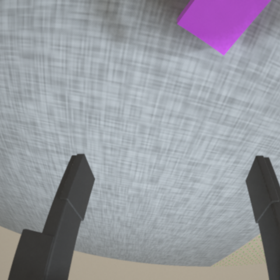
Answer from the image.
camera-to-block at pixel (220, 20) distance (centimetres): 16
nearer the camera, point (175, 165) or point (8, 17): point (8, 17)
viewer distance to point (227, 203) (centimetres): 41
